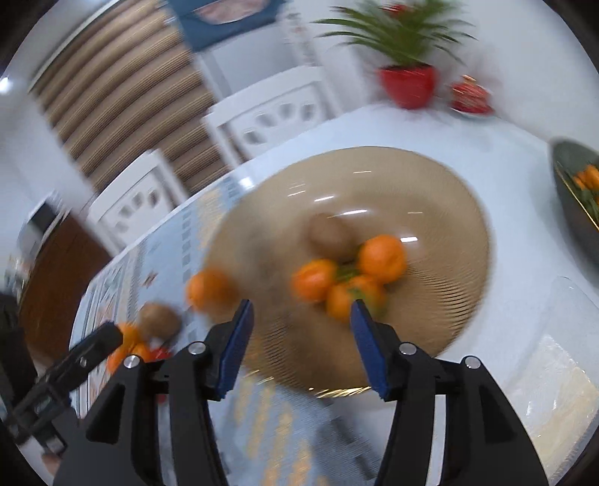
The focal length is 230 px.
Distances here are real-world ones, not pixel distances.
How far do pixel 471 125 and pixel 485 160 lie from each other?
154 millimetres

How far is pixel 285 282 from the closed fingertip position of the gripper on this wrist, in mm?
131

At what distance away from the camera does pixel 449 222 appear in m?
0.186

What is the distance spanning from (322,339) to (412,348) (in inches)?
5.51

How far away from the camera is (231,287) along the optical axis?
229 mm

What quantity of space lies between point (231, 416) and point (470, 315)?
0.226m

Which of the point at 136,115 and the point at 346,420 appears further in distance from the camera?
the point at 136,115

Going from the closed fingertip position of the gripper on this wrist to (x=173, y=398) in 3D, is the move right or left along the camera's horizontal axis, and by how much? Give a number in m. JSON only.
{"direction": "left", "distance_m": 0.037}

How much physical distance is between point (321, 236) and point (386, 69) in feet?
1.653

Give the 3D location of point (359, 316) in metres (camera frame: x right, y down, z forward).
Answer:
(0.027, 0.031, 0.100)

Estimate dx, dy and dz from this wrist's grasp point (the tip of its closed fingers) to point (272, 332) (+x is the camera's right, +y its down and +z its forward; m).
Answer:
(-0.027, 0.042, 0.076)

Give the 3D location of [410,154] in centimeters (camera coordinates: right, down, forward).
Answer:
(12.3, -10.4, 22.2)

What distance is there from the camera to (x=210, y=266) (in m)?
0.225

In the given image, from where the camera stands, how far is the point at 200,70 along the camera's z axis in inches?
28.64

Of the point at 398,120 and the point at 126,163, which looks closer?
the point at 398,120

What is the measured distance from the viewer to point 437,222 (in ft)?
0.656

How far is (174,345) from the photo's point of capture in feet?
0.850

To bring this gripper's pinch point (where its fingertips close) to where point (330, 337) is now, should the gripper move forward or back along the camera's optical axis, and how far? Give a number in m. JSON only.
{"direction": "forward", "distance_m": 0.072}

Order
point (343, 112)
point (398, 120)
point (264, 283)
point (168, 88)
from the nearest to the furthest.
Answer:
point (264, 283) → point (398, 120) → point (343, 112) → point (168, 88)

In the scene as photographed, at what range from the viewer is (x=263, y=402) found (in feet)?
0.591

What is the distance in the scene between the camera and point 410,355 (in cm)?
6.8

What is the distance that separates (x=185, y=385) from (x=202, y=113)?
5.824 feet

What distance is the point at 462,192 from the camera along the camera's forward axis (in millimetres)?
169

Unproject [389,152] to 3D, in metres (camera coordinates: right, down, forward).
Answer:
(0.104, -0.111, 0.240)

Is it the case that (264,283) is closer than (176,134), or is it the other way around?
(264,283)

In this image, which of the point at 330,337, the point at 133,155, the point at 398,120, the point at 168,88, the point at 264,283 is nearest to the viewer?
the point at 330,337

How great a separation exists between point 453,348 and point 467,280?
6.4 centimetres
